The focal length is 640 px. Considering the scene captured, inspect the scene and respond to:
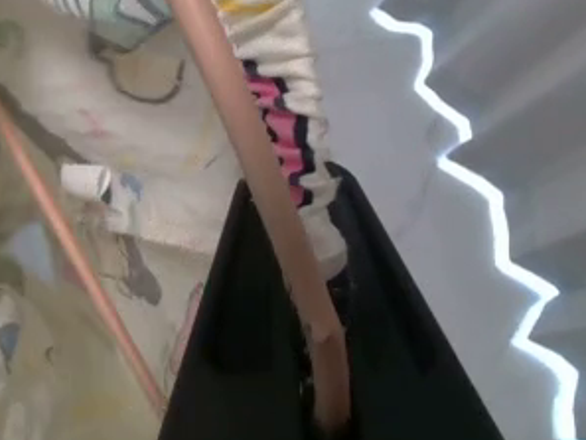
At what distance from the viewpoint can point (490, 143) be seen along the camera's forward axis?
142.0 centimetres

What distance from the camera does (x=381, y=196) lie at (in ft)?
4.349

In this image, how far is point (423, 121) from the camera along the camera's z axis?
140.9 centimetres

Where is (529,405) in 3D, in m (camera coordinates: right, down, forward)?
(0.452, 0.358, 1.293)

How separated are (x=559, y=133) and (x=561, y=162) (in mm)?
66

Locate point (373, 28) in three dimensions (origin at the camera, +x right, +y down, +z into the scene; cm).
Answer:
(17.6, -43.1, 144.0)

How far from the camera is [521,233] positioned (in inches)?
55.19

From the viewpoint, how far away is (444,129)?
142.0 cm

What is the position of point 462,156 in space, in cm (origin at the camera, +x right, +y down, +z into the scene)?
(36.0, -13.9, 141.6)

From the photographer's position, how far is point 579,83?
122.3 cm

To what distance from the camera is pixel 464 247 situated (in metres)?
1.348

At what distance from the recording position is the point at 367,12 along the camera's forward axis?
56.92 inches

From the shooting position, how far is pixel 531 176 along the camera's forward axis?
140.3 centimetres
